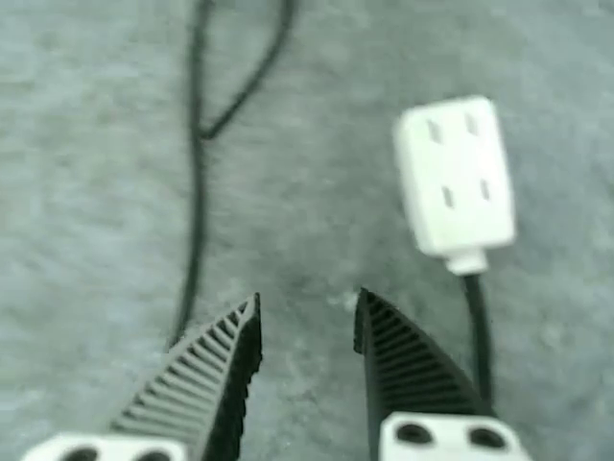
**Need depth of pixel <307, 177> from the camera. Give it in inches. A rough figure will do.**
~5 inches

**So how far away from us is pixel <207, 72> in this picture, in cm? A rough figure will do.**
~14 centimeters

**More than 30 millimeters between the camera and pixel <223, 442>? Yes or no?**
yes

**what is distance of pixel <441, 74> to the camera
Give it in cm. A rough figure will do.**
~14 centimeters

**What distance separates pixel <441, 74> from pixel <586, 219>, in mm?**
~67 millimeters

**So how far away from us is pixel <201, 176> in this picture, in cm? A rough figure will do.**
~14 centimeters

